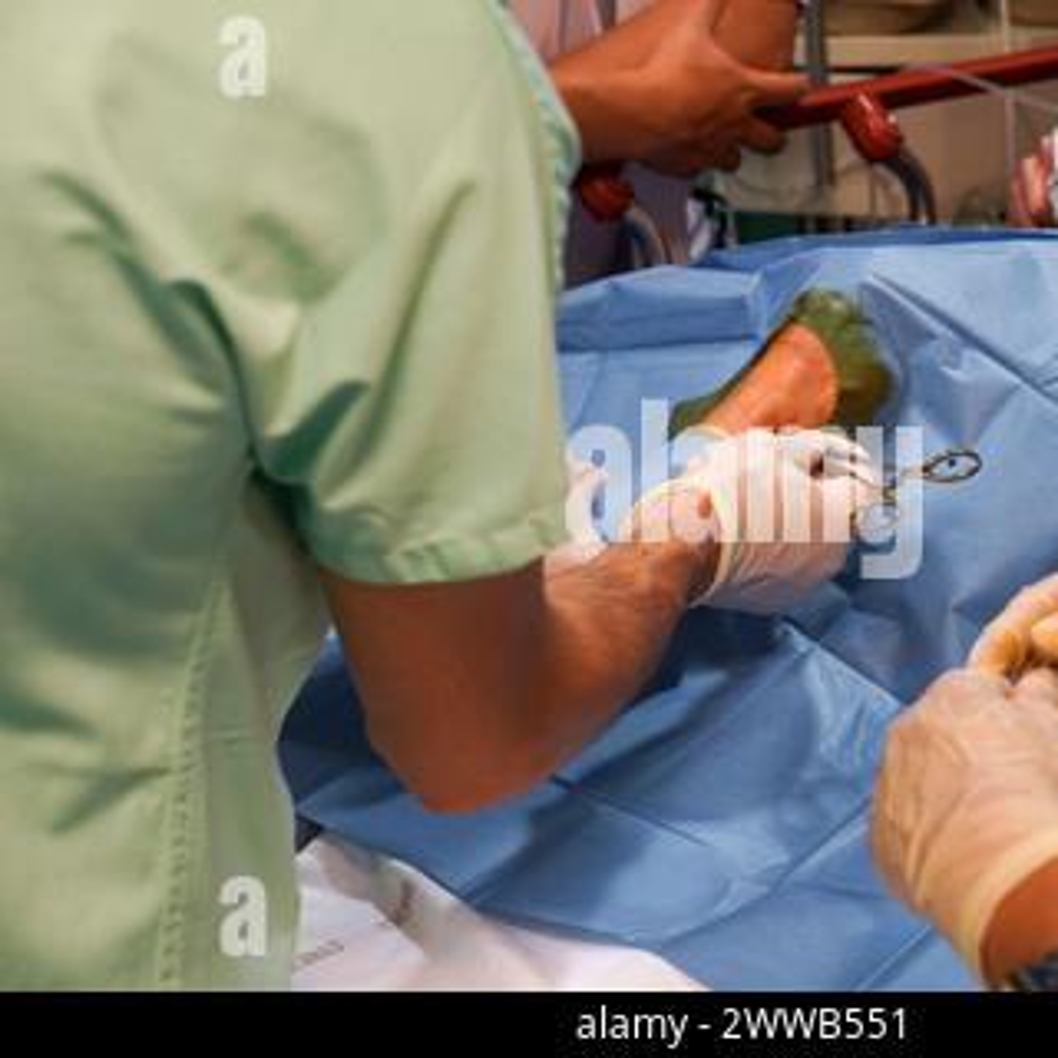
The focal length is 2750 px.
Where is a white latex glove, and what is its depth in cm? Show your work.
Position in the image: (976, 798)
Edge pixels: (940, 930), (1029, 676)
Span in the image = sqrt((1029 - 940)**2 + (930 - 676)**2) = 269 px
Physical span ~ 13.3 cm
Depth = focal length * physical span / span in the image = 2750 * 13.3 / 269 = 136.0 cm
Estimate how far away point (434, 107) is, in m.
1.229
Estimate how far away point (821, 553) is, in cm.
181.8
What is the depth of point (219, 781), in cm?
133.5
